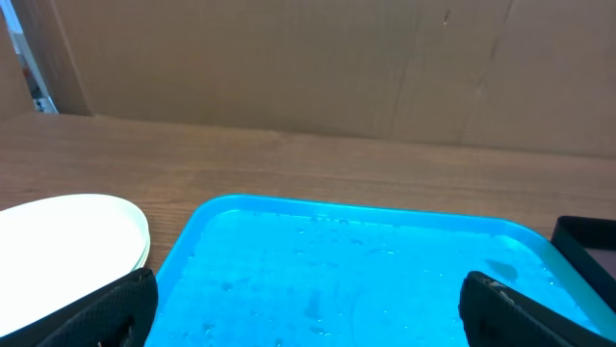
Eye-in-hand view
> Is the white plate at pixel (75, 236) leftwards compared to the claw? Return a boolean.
true
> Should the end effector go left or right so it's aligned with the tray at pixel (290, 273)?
left
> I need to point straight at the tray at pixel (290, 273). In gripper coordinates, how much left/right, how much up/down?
0.7 in to the left, then 5.8 in down
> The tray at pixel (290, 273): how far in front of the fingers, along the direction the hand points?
about 6.3 in
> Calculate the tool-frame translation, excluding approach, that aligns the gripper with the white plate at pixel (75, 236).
9.5 in to the left, then 5.0 in down
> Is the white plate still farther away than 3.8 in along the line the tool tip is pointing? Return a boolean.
true
